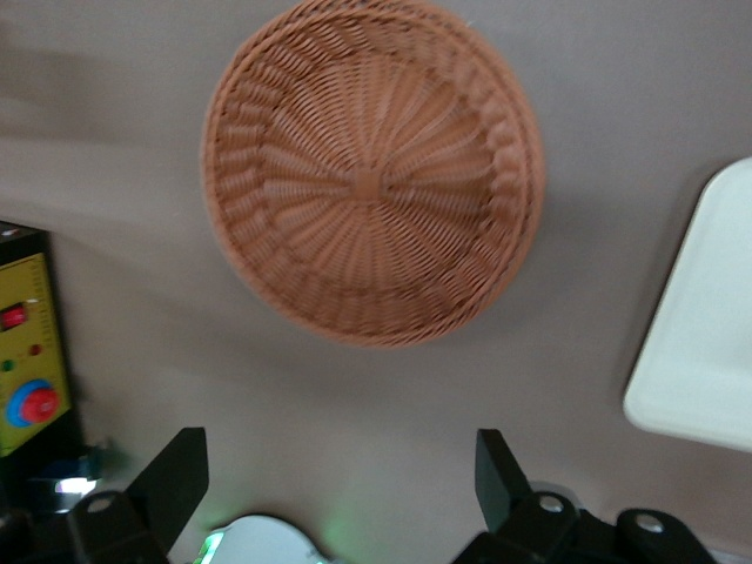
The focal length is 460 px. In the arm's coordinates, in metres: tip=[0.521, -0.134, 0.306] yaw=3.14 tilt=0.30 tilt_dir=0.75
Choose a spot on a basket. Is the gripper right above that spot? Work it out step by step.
Basket: pixel (374, 155)
Spot straight below the gripper: (431, 234)
Offset right in the picture ≈ -0.054 m
Offset up in the picture ≈ 0.071 m
Picture right, in the arm's axes = (cos(yaw), sin(yaw)) = (cos(3.14), sin(3.14)) = (-1.000, 0.002)
Picture up, in the arm's axes = (-sin(yaw), cos(yaw)) = (-0.002, -1.000)
Move = offset right × picture right + offset up × picture up = -0.054 × (-1.000, 0.002) + 0.071 × (-0.002, -1.000) = (0.054, -0.071) m
Goal = tip + move = (0.521, -0.134) + (0.054, -0.071) = (0.575, -0.205) m
Length of the move = √(0.054² + (-0.071)²) = 0.089 m
Lined up (within 0.02 m)? 0.089 ≥ 0.02, so no
